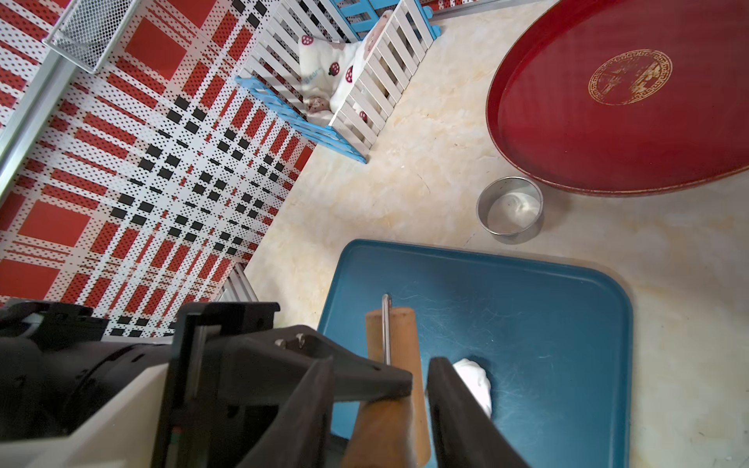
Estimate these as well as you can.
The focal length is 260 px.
The correct sideways move for the gripper to line up with the red round tray @ (617, 100) is to the right.
To line up with the gripper, the small metal cup must be moved to the left in this image.
The answer for where the red round tray @ (617, 100) is vertically in the image relative to the small metal cup is up.
